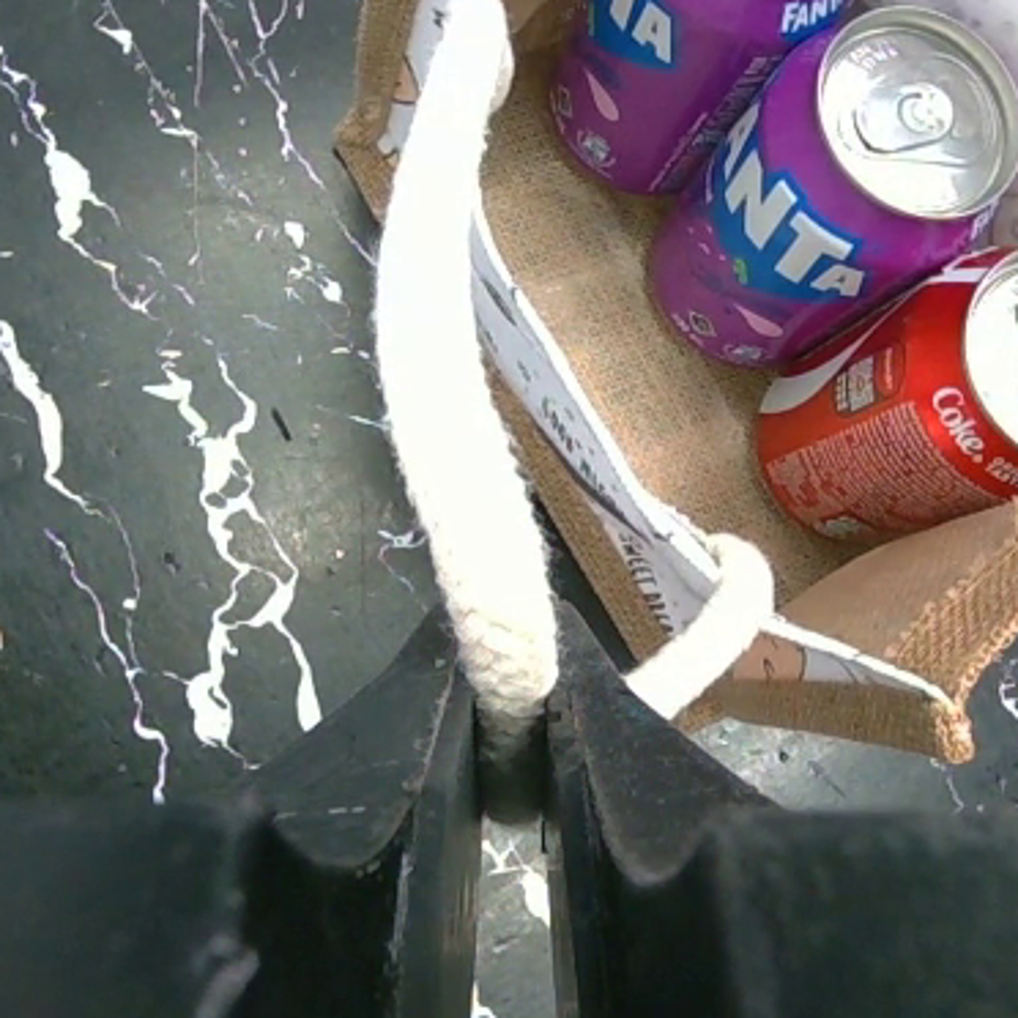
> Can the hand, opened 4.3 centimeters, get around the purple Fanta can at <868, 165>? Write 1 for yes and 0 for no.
0
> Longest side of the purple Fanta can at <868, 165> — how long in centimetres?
11.5
